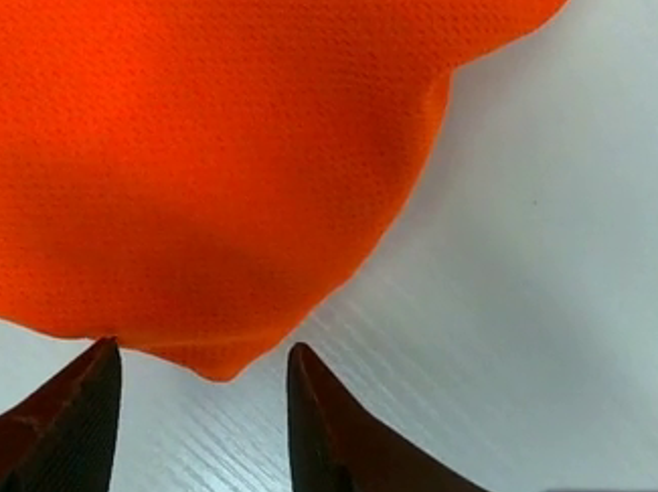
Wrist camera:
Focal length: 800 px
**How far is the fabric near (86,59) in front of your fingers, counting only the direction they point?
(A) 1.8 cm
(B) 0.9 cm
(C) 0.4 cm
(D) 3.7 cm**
(D) 3.7 cm

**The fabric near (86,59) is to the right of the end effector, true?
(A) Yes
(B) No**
(B) No

